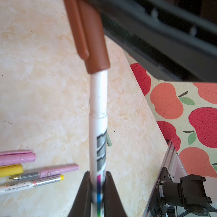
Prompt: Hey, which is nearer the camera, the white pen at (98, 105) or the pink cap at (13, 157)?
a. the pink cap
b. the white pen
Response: b

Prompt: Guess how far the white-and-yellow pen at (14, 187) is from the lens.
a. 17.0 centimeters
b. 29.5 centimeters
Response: a

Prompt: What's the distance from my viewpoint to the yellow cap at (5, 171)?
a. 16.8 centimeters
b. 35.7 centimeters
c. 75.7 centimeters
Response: a

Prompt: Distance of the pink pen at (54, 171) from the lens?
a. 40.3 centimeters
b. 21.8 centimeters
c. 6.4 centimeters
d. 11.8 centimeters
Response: b

